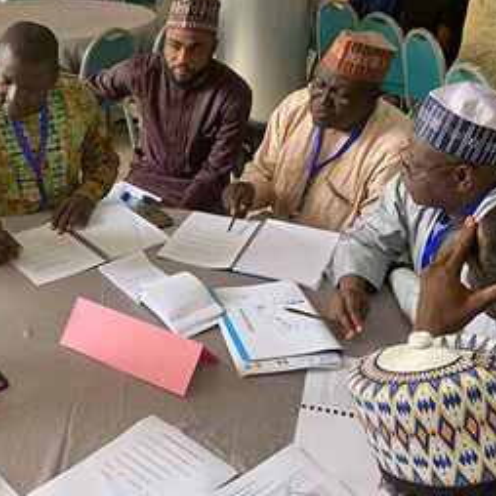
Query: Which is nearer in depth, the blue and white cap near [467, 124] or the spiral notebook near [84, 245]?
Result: the blue and white cap
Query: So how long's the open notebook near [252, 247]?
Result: 0.38m
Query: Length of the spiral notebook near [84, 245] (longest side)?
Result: 0.37m
